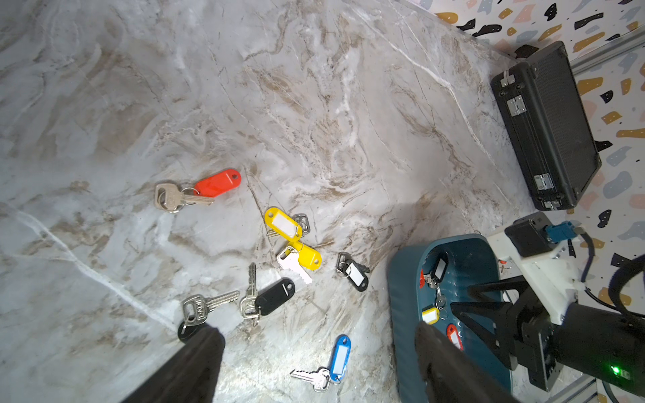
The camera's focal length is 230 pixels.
Compute the depth of the spot at pixel (503, 382) in camera coordinates. In cm, please. Digits only.
32.4
the depth at the spot at pixel (443, 18) (cm)? Digits only.
44.7
How far does the spot at pixel (358, 14) lie from the point of view of this shot (cm)? Digits only.
34.3
Give me the range from the camera to the spot at pixel (292, 16). In cm, please. Digits only.
29.6
Looking at this photo, what's the depth of the spot at pixel (275, 358) (cm)? Digits only.
25.1
Of the spot at pixel (415, 160) and the spot at pixel (97, 176), which is a longer way from the camera?
spot at pixel (415, 160)
